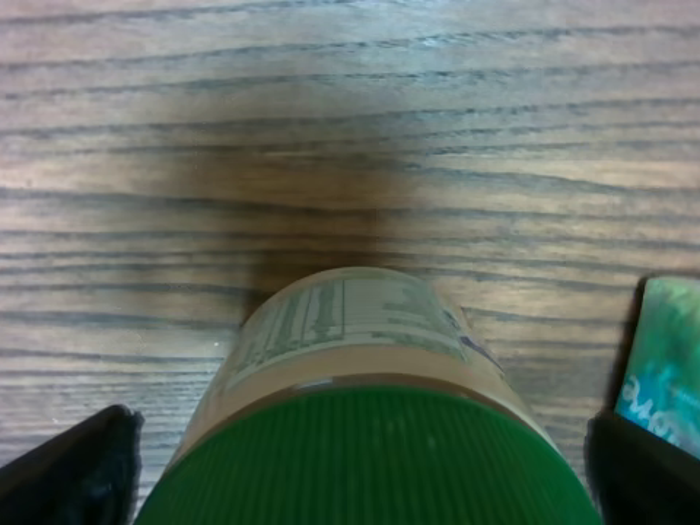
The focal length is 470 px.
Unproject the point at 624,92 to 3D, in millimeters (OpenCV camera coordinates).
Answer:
(66, -41, 110)

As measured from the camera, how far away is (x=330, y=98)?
109 mm

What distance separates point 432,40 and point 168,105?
6.2 cm

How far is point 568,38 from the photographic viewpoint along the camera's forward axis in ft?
0.350

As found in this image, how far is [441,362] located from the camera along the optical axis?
6.6cm

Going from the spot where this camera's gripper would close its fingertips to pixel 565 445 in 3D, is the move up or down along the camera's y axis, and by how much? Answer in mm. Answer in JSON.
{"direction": "down", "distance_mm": 19}

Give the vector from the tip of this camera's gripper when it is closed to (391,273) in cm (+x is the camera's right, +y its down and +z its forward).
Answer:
(0.5, -3.2, 2.1)

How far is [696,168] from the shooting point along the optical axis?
0.114 metres

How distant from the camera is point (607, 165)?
0.114 meters

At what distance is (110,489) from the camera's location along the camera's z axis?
0.088 meters

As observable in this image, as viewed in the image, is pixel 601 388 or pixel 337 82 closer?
pixel 337 82

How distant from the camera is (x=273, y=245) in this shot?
0.118 m

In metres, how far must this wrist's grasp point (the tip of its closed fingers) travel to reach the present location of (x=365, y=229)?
0.048

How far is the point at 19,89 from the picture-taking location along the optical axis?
0.354 feet

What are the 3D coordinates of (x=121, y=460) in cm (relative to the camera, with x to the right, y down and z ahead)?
(-4.4, 3.8, 9.2)

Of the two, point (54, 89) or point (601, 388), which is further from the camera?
point (601, 388)

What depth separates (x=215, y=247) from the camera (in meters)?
0.117

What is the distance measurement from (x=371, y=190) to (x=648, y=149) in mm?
70

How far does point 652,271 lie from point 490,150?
5.6cm

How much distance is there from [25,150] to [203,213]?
4.2 cm

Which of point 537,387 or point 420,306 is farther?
point 537,387

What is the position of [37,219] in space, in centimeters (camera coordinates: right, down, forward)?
(-7.4, -1.0, 11.5)

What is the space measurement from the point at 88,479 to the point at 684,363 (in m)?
0.123

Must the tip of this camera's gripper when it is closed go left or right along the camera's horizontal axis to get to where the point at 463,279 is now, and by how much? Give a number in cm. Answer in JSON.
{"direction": "right", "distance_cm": 2.4}

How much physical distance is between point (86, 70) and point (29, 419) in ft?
0.295
